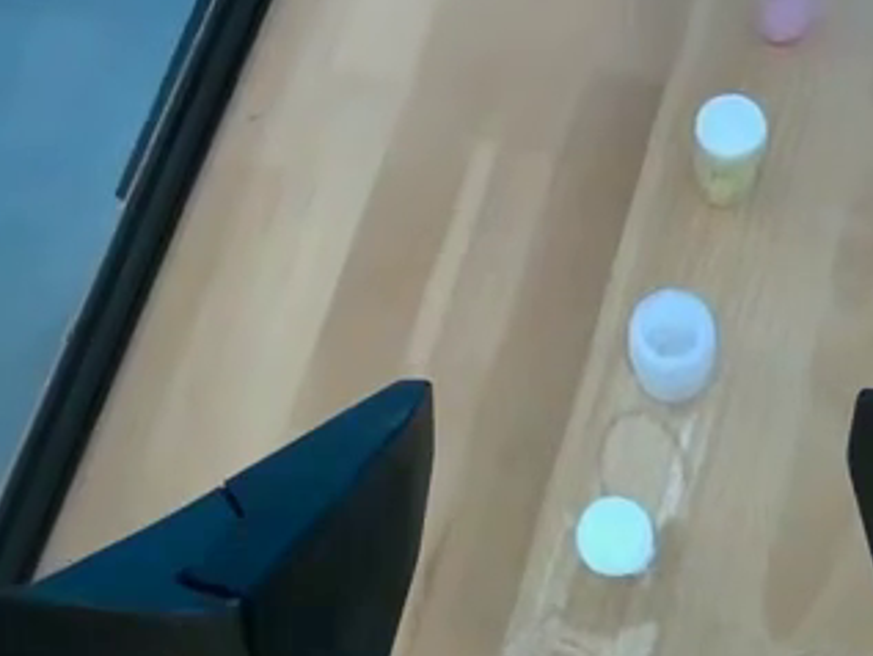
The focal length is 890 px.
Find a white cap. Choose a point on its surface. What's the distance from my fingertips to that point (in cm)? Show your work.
Where the fingertips would meet: pixel (647, 428), depth ≈ 11.0 cm
White cap: pixel (615, 530), depth ≈ 30.8 cm
Forward = object depth - fingertip depth = 30.8 - 11.0 = 19.8 cm
Right of the fingertips ≈ 0.7 cm
Down from the fingertips ≈ 7.0 cm
Distance = √(forward² + right² + down²) = √(19.8² + 0.7² + 7.0²) = 21.0 cm
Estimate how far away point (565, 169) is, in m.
0.47
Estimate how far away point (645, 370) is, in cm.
33.2
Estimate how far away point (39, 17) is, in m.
1.58
